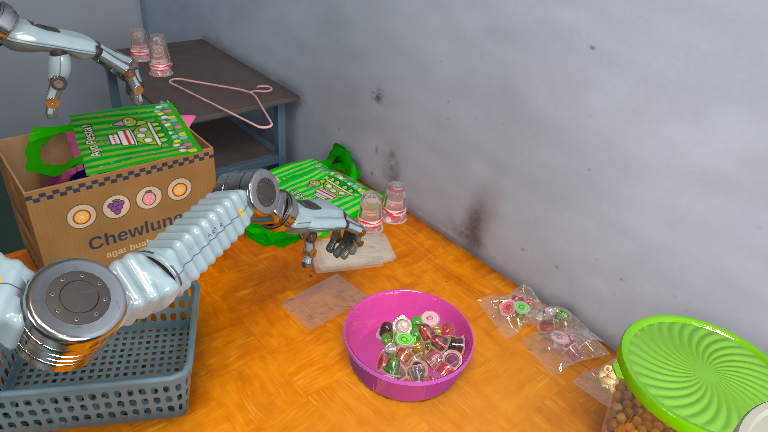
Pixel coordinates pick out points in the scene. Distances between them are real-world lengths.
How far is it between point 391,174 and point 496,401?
2.123 feet

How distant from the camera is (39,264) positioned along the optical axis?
3.402 ft

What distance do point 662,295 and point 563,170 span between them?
266 mm

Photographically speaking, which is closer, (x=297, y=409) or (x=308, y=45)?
(x=297, y=409)

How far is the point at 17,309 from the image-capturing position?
21.01 inches

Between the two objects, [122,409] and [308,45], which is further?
[308,45]

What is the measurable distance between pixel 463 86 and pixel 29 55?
187.0 centimetres

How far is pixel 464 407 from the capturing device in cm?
91.8

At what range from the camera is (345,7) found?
1355mm

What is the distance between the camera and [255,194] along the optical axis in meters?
0.775

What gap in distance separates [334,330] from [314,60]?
789mm

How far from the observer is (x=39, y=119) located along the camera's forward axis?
2.315 metres

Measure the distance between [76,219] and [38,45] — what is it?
288mm

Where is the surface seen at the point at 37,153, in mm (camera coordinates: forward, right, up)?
(1050, -634, 114)

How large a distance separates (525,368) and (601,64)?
52.3 cm

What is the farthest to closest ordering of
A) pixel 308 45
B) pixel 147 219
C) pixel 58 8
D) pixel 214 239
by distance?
pixel 58 8 > pixel 308 45 > pixel 147 219 > pixel 214 239

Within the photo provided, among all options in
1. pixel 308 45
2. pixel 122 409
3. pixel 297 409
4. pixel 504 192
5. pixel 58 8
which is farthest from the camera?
pixel 58 8

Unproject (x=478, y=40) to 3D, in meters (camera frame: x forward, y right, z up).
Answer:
(1.083, 0.178, 0.331)

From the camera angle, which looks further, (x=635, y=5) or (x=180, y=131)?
(x=180, y=131)

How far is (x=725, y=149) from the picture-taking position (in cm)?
80.7

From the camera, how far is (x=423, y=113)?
1.259m

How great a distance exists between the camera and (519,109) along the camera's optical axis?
3.472ft

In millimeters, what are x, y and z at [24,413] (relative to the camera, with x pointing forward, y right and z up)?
(787, -493, -271)
